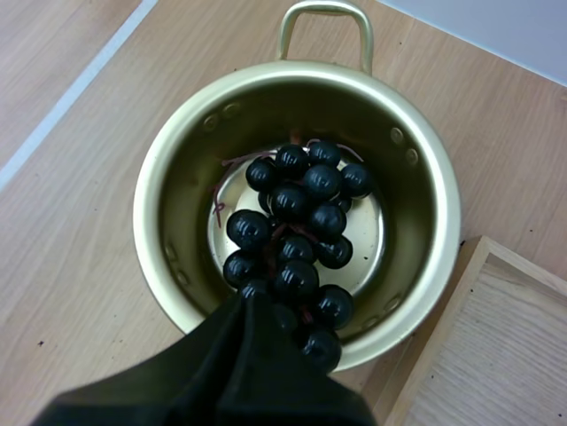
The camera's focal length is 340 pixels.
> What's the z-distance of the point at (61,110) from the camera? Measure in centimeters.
27.3 cm
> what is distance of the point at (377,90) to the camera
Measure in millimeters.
186 mm
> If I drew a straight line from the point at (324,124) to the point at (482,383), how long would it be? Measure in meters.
0.187 m
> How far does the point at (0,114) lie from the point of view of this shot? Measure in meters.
0.274 m
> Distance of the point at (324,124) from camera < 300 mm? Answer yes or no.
yes
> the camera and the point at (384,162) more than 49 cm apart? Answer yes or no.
no
